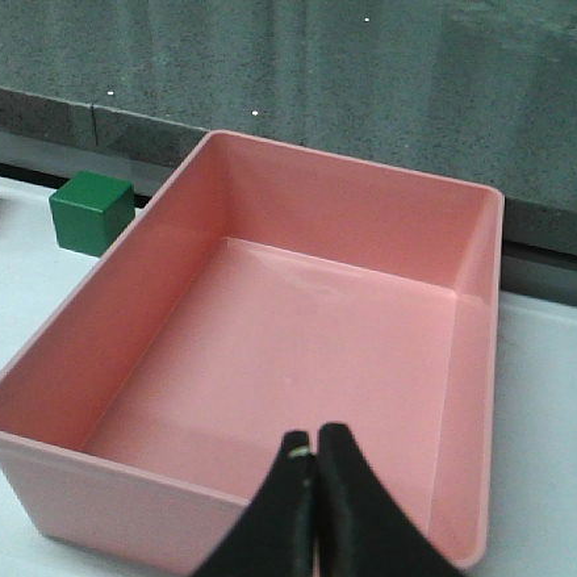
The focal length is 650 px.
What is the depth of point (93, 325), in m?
0.388
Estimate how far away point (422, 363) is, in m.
0.492
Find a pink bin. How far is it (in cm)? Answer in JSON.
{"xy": [292, 288], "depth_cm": 54.1}
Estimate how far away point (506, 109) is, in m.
0.648
